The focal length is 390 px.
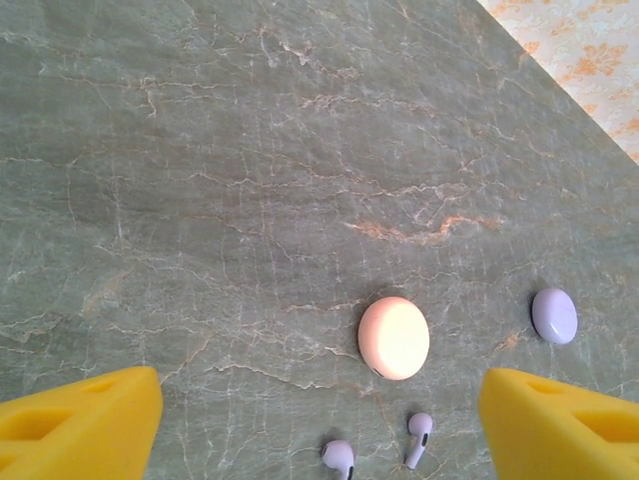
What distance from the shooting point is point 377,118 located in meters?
0.292

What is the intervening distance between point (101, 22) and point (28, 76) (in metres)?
0.047

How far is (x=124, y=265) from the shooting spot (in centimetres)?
17.9

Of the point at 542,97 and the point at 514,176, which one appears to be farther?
the point at 542,97

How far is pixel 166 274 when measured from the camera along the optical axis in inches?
7.42

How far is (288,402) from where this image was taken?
0.208 meters

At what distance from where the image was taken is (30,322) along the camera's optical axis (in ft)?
0.514

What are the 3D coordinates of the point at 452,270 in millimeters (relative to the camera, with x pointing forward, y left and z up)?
(302, -106, -23)

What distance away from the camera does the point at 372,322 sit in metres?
0.230

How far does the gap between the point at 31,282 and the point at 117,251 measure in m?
0.035

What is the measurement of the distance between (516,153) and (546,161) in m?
0.059

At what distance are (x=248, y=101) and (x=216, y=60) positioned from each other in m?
0.029

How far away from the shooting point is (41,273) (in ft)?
0.530

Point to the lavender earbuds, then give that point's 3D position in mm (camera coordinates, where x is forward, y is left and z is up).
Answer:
(420, 424), at (241, -66, -113)

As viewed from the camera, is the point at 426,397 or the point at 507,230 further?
the point at 507,230

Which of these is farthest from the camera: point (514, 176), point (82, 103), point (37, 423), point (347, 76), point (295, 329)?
point (514, 176)

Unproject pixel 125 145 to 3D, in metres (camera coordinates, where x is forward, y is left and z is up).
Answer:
(0.190, 0.092, 0.046)

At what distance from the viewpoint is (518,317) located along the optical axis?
0.337m
